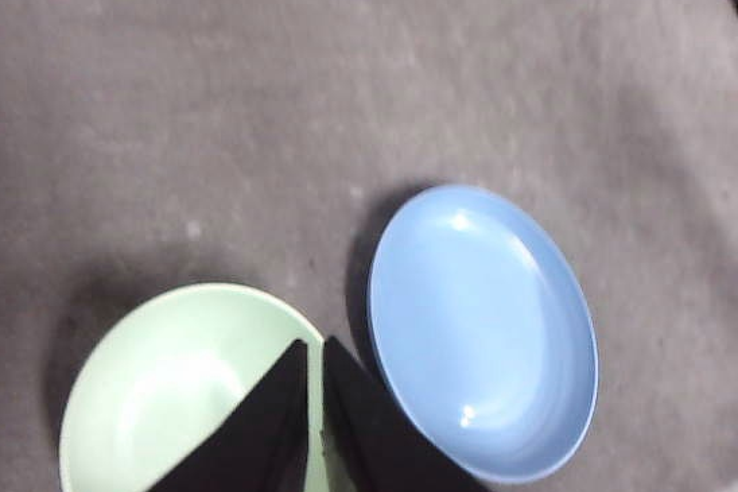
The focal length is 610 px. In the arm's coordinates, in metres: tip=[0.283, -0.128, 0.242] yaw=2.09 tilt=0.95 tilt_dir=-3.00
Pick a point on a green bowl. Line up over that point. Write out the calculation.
Green bowl: pixel (166, 403)
Where the gripper would land: (117, 466)
Gap right in the picture ≈ 0.022 m
Gap up in the picture ≈ 0.032 m
Picture right, in the arm's axes = (cos(yaw), sin(yaw)) = (cos(2.09), sin(2.09)) = (-0.496, 0.868)
Picture up, in the arm's axes = (-sin(yaw), cos(yaw)) = (-0.868, -0.496)
Move = gap right × picture right + gap up × picture up = 0.022 × (-0.496, 0.868) + 0.032 × (-0.868, -0.496) = (-0.039, 0.003) m
Goal = tip + move = (0.283, -0.128) + (-0.039, 0.003) = (0.244, -0.125) m
Length of the move = √((-0.039)² + 0.003²) = 0.039 m
Lined up already (within 0.02 m)? 0.039 ≥ 0.02, so no
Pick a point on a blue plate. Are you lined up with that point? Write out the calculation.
Blue plate: pixel (482, 322)
Where the gripper would land: (117, 466)
Gap right in the picture ≈ 0.240 m
Gap up in the picture ≈ 0.105 m
Picture right, in the arm's axes = (cos(yaw), sin(yaw)) = (cos(2.09), sin(2.09)) = (-0.496, 0.868)
Picture up, in the arm's axes = (-sin(yaw), cos(yaw)) = (-0.868, -0.496)
Move = gap right × picture right + gap up × picture up = 0.240 × (-0.496, 0.868) + 0.105 × (-0.868, -0.496) = (-0.210, 0.156) m
Goal = tip + move = (0.283, -0.128) + (-0.210, 0.156) = (0.073, 0.028) m
Length of the move = √((-0.210)² + 0.156²) = 0.262 m
Lined up (within 0.02 m)? 0.262 ≥ 0.02, so no
